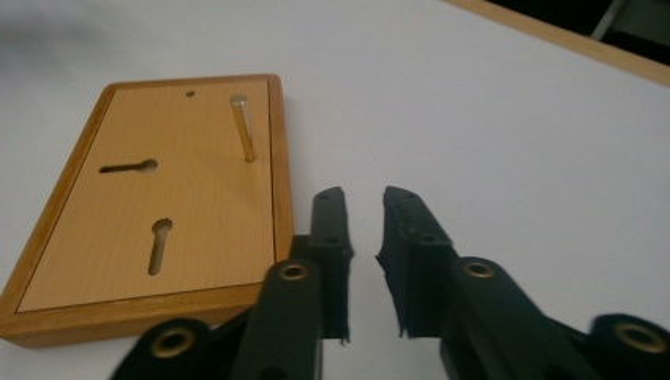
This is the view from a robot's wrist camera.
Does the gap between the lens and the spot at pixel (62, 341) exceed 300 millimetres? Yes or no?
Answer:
No.
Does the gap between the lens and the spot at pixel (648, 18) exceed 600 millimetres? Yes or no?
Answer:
Yes.
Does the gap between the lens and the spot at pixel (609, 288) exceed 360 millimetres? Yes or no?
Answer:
No.
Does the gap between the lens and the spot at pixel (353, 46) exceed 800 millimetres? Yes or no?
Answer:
No.
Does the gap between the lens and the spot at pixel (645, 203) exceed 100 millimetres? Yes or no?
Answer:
Yes.
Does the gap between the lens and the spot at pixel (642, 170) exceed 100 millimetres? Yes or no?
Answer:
Yes.
